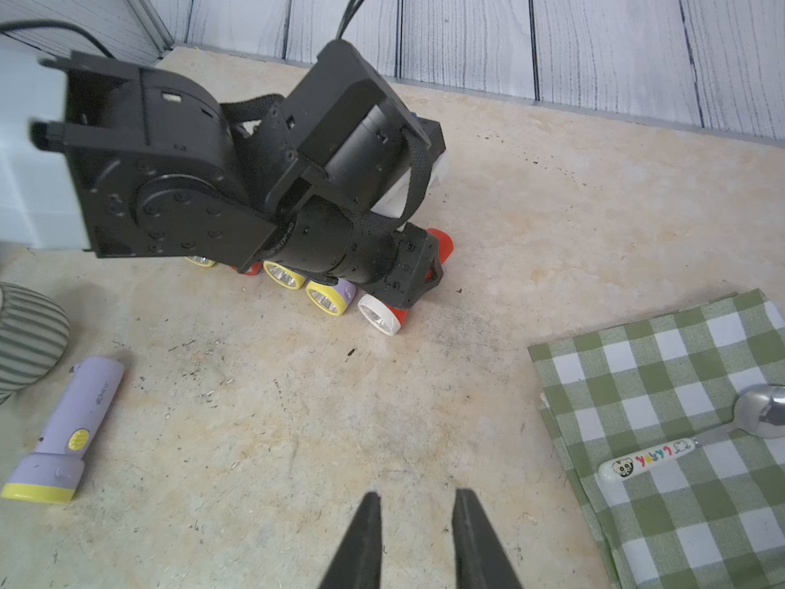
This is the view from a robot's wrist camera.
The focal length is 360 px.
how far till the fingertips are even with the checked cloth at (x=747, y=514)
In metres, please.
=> 0.107 metres.
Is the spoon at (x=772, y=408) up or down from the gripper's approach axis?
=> Move down.
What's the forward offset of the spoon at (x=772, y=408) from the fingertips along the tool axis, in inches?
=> 6.0 inches forward.
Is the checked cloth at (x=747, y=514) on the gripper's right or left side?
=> Going by the photo, right.
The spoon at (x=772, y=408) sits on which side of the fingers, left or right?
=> Looks like right.
